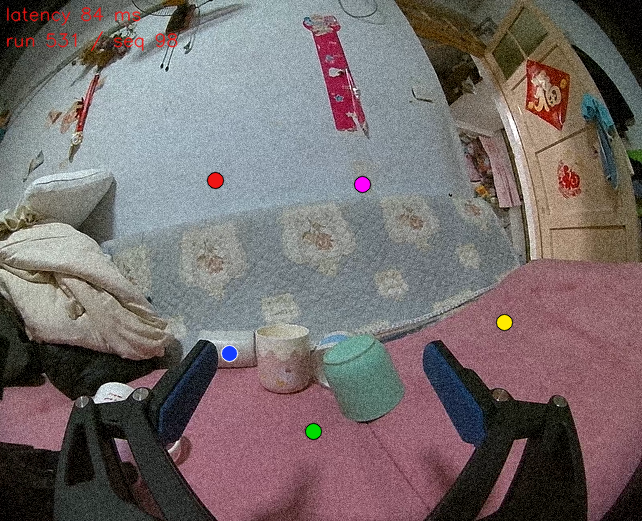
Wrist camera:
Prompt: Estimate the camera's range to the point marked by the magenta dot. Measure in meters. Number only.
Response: 0.768

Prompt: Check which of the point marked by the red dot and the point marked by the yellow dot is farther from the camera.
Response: point marked by the red dot

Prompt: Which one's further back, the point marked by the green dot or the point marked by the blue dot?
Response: point marked by the blue dot

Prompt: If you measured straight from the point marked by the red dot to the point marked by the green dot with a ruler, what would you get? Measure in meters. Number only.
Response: 0.727

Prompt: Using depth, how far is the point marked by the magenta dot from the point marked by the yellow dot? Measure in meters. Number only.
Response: 0.591

